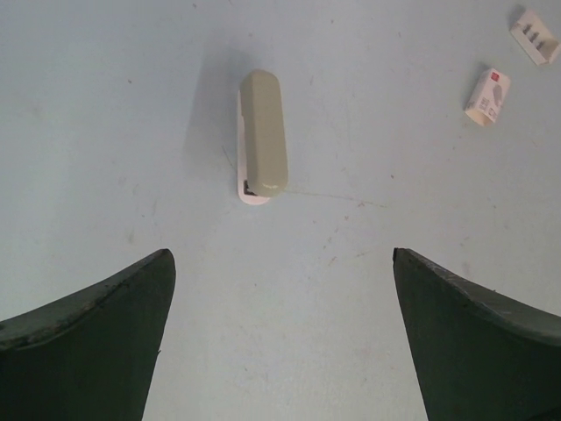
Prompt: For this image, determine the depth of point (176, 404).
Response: around 30.5 centimetres

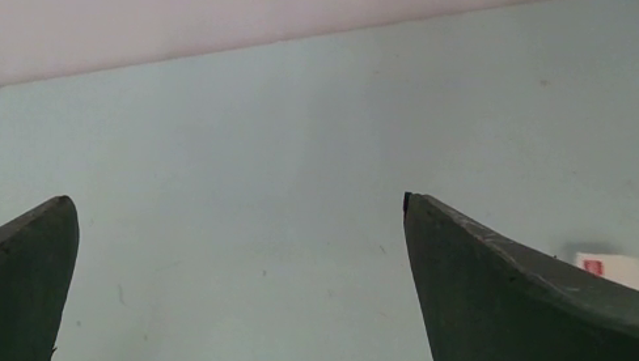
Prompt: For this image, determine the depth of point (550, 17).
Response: around 44.4 centimetres

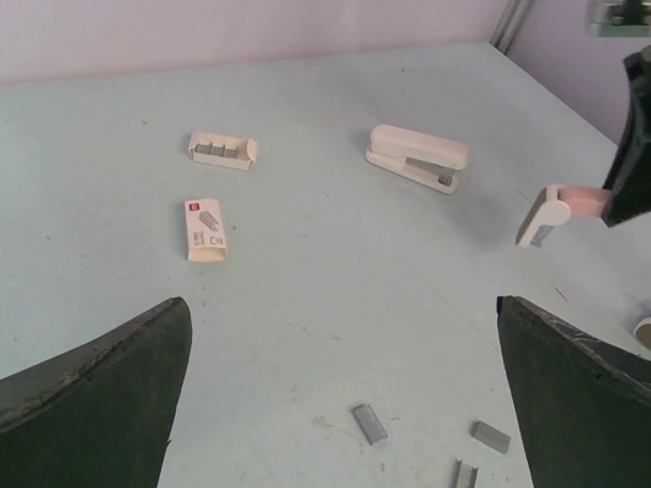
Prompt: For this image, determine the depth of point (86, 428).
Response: around 9.2 centimetres

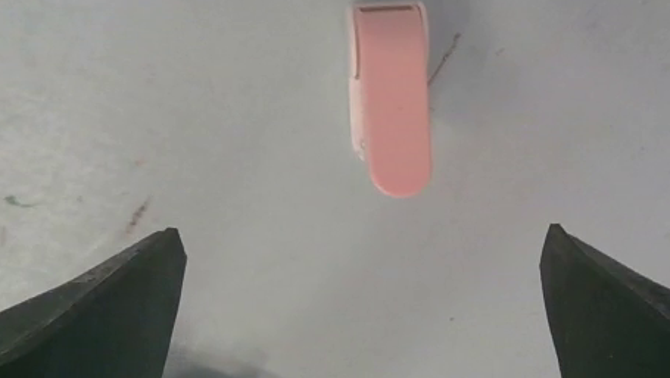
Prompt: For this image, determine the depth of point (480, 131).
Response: around 25.8 centimetres

